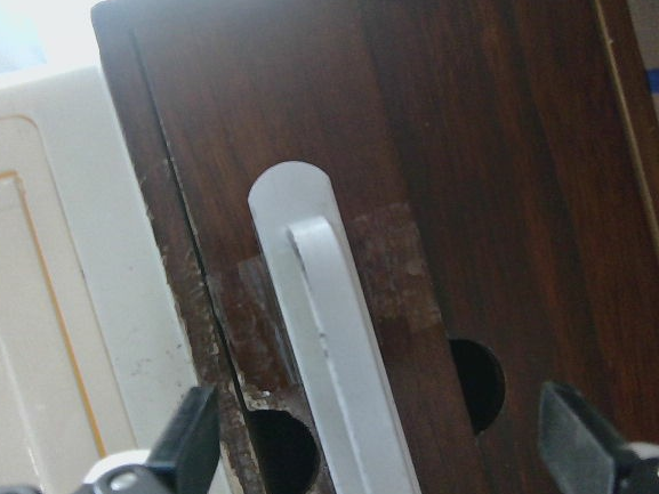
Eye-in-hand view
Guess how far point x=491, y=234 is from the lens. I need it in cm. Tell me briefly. Point x=491, y=234 sits 21.3 cm from the camera.
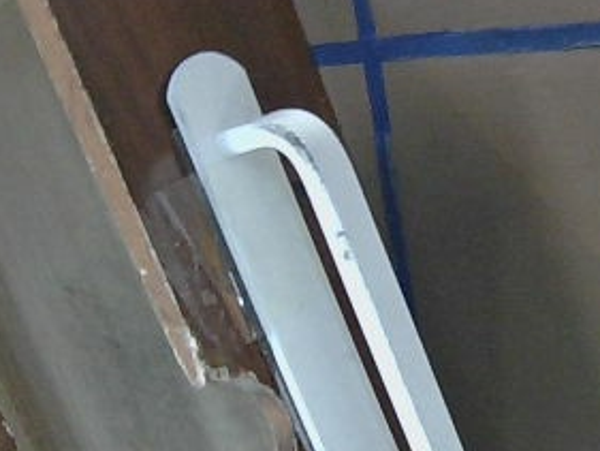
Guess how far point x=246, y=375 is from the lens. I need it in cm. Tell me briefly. Point x=246, y=375 sits 27.1 cm from the camera.
